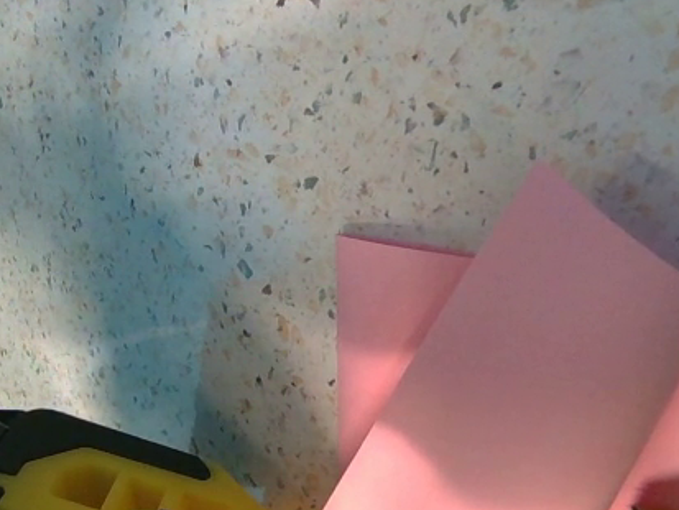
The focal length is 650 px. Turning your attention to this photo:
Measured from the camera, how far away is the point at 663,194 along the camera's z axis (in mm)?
78

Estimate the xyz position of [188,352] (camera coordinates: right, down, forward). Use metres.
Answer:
(-0.037, 0.024, 0.161)

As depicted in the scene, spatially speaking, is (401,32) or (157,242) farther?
(157,242)

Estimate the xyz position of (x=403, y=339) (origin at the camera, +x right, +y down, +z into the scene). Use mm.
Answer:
(11, 15, 110)

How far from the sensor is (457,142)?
0.098 m

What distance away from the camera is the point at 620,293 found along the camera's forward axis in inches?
3.15

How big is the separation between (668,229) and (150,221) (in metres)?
0.121

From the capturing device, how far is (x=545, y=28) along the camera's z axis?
86 millimetres

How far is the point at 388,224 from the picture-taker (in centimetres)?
11.0

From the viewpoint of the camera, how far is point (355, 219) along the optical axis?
0.378 ft

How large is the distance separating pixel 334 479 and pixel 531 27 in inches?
3.64

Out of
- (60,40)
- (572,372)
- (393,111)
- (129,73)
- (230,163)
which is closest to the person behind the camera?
(572,372)

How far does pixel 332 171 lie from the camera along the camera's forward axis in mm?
117

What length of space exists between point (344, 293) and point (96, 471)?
0.061 m

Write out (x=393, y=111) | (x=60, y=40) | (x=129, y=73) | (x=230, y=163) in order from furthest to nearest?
(x=60, y=40) > (x=129, y=73) > (x=230, y=163) > (x=393, y=111)

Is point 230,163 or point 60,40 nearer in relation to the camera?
point 230,163

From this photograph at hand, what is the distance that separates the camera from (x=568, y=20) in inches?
3.30

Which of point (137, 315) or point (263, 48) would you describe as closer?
point (263, 48)

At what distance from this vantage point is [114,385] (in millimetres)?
192

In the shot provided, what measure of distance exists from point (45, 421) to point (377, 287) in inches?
2.94

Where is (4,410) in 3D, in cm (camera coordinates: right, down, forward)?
(-8.2, 3.9, 16.2)
